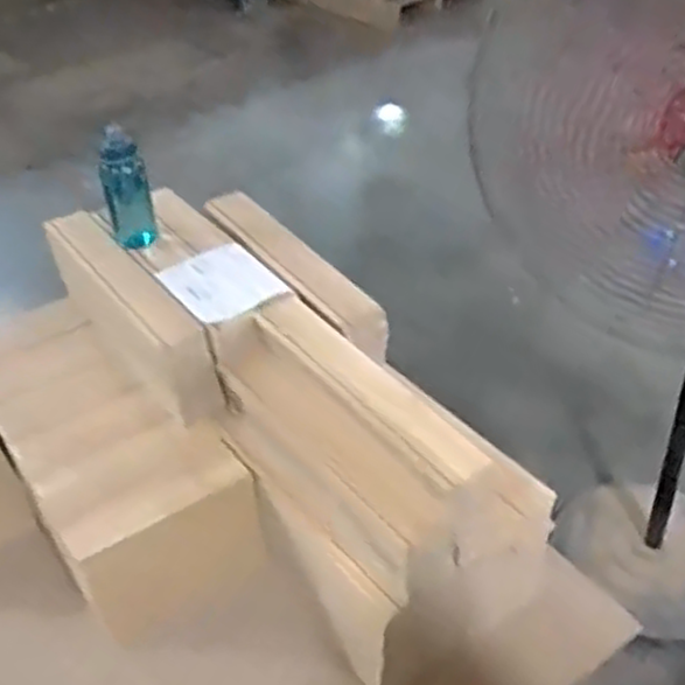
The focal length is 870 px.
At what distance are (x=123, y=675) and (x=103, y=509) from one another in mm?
277

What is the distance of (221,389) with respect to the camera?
1.538m

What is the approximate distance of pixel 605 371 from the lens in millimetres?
2012

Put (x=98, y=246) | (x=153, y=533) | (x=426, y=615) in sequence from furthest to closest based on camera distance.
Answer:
1. (x=98, y=246)
2. (x=153, y=533)
3. (x=426, y=615)

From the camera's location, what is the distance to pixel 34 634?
4.625 ft

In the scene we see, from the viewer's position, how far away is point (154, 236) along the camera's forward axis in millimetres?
1751

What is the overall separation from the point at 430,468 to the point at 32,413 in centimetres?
74.9

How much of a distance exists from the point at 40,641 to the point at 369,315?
0.783 meters

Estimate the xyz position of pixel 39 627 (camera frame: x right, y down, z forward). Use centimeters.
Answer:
(-50.1, 47.0, 141.6)

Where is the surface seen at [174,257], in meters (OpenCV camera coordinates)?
(-0.329, -0.166, 1.710)

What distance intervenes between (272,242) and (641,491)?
0.956 meters

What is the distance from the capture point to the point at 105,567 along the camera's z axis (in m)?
1.434

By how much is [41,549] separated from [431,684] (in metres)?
0.694

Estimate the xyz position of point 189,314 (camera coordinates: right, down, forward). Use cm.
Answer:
(-26.7, -4.9, 152.3)

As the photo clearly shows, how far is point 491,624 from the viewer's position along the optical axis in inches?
57.68

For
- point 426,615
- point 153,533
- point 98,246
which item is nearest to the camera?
point 426,615

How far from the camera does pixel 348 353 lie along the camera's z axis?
145.3cm

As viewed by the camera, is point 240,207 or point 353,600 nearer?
point 353,600

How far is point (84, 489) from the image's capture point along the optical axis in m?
1.511

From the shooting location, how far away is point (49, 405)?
156.5 centimetres

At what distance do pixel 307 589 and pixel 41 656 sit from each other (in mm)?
445

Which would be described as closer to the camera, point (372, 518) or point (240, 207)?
point (372, 518)

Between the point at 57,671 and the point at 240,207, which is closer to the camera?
the point at 57,671
